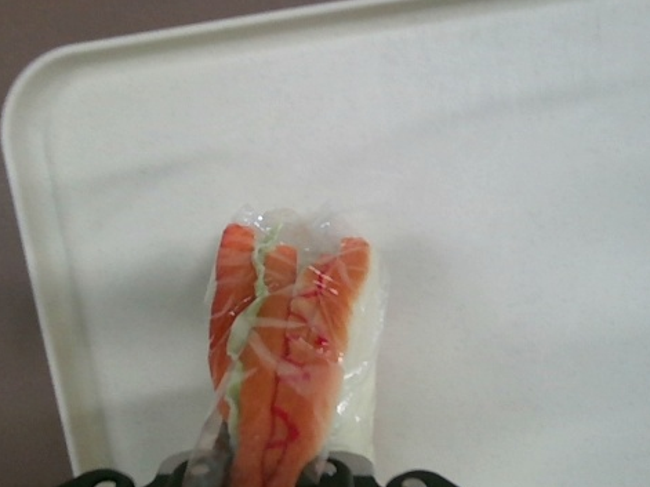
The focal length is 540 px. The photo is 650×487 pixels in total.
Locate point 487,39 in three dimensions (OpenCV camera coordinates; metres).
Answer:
(0.063, -0.079, 0.211)

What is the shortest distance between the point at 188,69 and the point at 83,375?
133 mm

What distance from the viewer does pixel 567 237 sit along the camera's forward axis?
0.715 feet

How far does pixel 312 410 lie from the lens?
0.118 metres

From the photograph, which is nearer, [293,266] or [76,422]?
[293,266]

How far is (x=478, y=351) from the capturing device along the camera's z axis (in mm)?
222

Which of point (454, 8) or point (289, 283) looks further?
point (454, 8)

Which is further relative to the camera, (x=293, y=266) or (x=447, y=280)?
(x=447, y=280)

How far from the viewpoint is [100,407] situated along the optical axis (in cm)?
22.3

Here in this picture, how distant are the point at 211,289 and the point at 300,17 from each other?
0.364 feet

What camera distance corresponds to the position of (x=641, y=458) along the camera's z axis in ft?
0.743

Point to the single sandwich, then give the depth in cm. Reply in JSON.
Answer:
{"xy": [287, 375], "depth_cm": 12.3}

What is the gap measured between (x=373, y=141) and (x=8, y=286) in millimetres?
163

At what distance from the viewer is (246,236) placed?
180mm

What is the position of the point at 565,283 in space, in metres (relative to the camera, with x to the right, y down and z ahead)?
(0.098, 0.017, 0.220)

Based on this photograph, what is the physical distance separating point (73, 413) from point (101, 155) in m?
0.108

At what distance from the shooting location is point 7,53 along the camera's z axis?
213mm

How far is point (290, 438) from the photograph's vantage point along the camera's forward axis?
0.111 metres
